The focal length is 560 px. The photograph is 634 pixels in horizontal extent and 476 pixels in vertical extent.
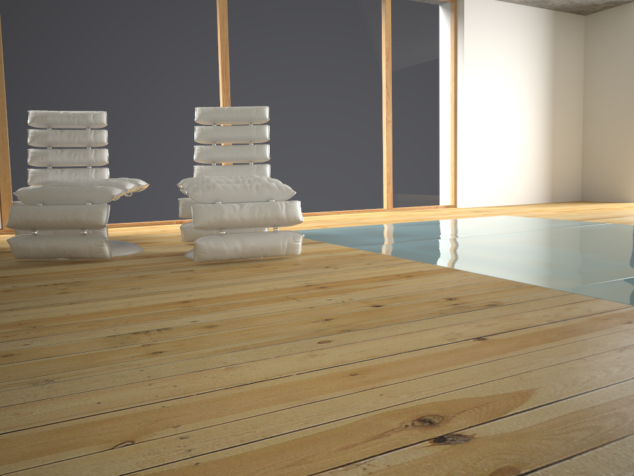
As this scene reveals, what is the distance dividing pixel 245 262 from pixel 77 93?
9.26 feet

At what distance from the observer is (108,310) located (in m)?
1.85

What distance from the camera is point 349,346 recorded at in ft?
4.67

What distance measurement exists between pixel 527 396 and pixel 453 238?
2.62 meters

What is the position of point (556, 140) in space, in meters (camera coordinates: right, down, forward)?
(3.13, -1.28, 7.26)

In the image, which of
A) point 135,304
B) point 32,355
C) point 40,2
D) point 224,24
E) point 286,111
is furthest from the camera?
point 286,111

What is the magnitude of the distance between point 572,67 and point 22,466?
25.9 feet

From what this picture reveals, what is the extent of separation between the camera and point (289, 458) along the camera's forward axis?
34.4 inches

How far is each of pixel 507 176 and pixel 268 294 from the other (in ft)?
18.3

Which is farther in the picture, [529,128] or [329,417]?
[529,128]

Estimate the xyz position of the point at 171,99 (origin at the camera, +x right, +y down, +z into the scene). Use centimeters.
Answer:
(-133, -126, 504)

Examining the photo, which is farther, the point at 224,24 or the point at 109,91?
the point at 224,24

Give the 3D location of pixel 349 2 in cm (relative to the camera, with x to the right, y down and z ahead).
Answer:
(34, -248, 581)

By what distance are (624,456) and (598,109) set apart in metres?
7.43

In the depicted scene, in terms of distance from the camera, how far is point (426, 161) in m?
6.47

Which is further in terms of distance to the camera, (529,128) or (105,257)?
(529,128)

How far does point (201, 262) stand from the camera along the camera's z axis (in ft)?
9.05

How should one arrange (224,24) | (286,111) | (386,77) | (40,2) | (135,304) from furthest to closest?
(386,77) > (286,111) > (224,24) > (40,2) > (135,304)

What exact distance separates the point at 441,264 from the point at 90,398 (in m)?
1.86

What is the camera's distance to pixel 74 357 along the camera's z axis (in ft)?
4.51

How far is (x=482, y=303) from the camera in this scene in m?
1.85

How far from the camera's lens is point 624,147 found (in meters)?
6.99

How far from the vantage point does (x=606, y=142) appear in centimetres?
720
